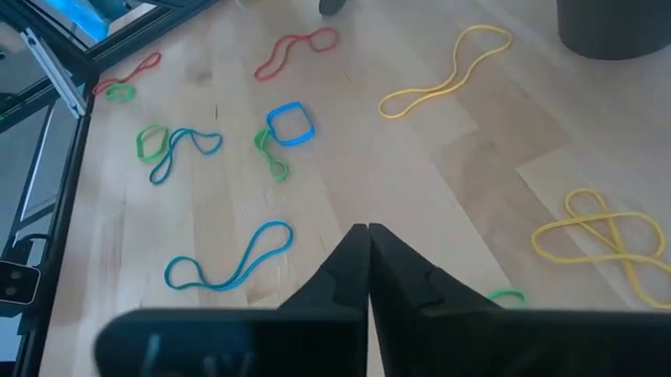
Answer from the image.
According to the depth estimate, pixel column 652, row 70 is 10 inches from the camera.
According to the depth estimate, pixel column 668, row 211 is 8 inches from the camera.
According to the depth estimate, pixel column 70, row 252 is 16 inches from the camera.
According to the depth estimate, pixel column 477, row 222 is 10 inches from the camera.
